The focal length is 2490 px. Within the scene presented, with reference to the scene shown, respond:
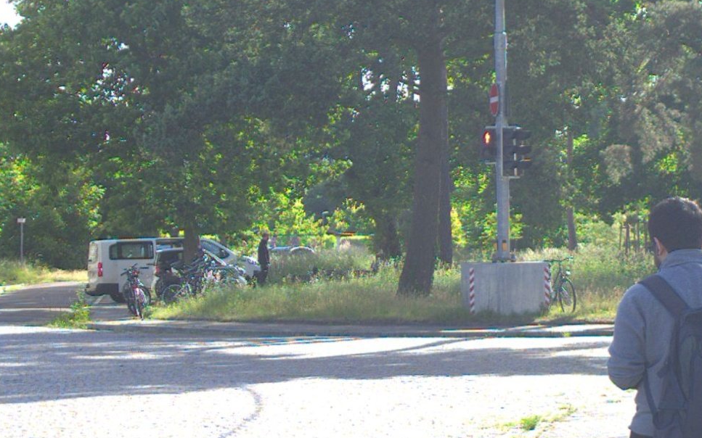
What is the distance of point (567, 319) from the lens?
43184 mm

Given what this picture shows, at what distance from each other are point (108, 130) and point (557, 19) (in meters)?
18.7

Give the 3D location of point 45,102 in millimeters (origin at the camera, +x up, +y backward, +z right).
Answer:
(2914, -62835, -7721)

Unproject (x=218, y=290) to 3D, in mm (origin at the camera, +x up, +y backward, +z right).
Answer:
(-1611, -56472, -2994)

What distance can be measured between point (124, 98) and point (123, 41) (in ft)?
13.1

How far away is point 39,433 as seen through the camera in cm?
2046

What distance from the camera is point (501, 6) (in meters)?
47.1

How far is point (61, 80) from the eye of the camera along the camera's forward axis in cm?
6379

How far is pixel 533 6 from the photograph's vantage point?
46.9 m

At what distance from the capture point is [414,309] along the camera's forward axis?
45.9 m

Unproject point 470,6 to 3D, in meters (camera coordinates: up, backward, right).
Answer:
(4.05, -47.95, 2.30)

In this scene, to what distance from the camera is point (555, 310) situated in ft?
144

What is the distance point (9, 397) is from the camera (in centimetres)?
2559

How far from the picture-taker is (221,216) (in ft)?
209
